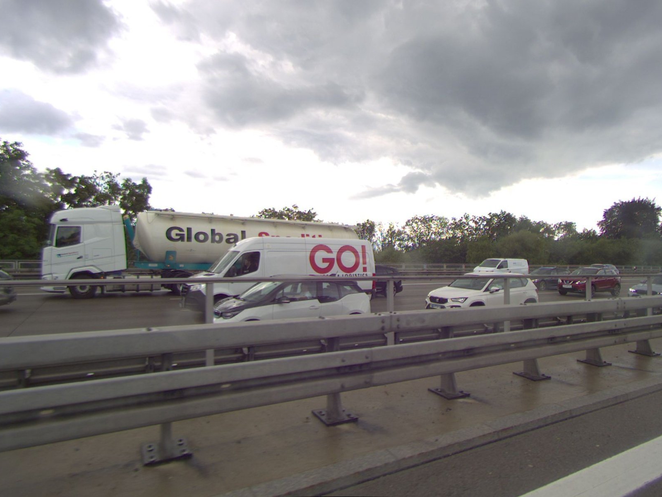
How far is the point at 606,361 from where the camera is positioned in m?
5.21

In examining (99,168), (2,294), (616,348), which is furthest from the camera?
(99,168)

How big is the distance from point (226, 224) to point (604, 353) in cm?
1759

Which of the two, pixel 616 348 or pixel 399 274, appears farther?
pixel 616 348

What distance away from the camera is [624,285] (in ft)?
64.3

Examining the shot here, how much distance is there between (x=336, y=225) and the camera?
2382 cm

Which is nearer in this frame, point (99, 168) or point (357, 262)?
point (357, 262)

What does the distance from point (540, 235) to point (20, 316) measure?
3074 inches

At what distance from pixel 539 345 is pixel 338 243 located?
10.7m

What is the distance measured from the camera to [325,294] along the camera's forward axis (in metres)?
10.3

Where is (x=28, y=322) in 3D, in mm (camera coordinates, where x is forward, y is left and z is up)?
(11241, 8164, -1901)

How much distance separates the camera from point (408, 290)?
22.0m

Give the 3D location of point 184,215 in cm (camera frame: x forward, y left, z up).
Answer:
(1976, 699, 153)

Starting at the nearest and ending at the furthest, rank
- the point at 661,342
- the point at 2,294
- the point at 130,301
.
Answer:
the point at 661,342
the point at 2,294
the point at 130,301

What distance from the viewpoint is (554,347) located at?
451 centimetres

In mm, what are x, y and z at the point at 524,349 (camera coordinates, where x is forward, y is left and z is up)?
(4232, -2037, -1020)

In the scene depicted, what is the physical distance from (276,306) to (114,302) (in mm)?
9508

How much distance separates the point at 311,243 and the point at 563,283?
16.8 m

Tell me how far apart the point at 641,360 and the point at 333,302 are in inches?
233

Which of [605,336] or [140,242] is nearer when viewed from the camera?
[605,336]

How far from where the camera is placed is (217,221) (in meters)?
20.3

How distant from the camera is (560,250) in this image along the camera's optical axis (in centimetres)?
7850

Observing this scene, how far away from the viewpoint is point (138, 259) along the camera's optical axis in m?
20.2
